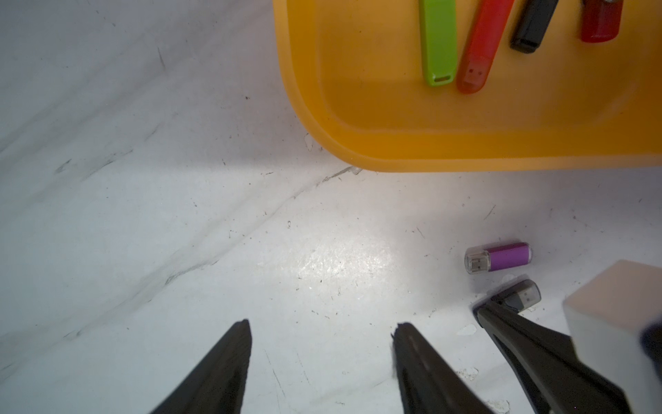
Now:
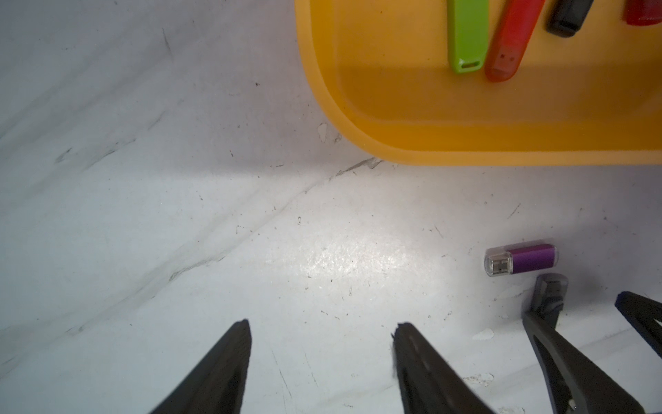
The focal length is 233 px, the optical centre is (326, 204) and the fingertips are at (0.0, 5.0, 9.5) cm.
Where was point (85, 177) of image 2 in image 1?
[84, 186]
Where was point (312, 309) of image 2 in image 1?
[303, 310]
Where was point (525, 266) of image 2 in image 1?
[502, 264]
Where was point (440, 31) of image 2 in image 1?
[414, 48]
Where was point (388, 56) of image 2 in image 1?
[367, 71]
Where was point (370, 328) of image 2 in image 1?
[359, 326]
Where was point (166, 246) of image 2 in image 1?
[162, 251]
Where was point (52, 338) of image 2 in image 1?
[50, 343]
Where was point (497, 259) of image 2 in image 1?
[476, 257]
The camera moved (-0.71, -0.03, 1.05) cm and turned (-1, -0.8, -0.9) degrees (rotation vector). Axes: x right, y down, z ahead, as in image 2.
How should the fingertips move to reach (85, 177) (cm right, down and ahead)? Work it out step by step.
Same point in image 1: (84, 186)
Lens distortion: small
Corrected for the turn = (84, 186) rotated by (1, 0.8, 0.9) degrees = (91, 178)
Parallax in x = 91 − 85 = 6 px, too small to triangulate
Estimated depth ≈ 16.6 cm
Right of the camera ≈ -17.3 cm
Down from the camera ≈ -1.8 cm
From the fingertips = (right, down, depth) − fingertips = (-17.3, -1.8, 16.6) − (0.0, 5.0, 9.5) = (-17.3, -6.8, 7.1) cm
Between the fingers? no
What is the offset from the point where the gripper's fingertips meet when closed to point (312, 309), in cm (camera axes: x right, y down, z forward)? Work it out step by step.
Same point in image 1: (303, 310)
Lens distortion: small
Corrected for the turn = (303, 310) rotated by (1, 0.8, 0.9) degrees = (305, 305)
Parallax in x = 305 − 312 = -7 px, too small to triangulate
Estimated depth ≈ 19.3 cm
Right of the camera ≈ -1.2 cm
Down from the camera ≈ 8.2 cm
From the fingertips = (right, down, depth) − fingertips = (-1.2, 8.2, 19.3) − (0.0, 5.0, 9.5) = (-1.2, 3.2, 9.8) cm
Between the fingers? no
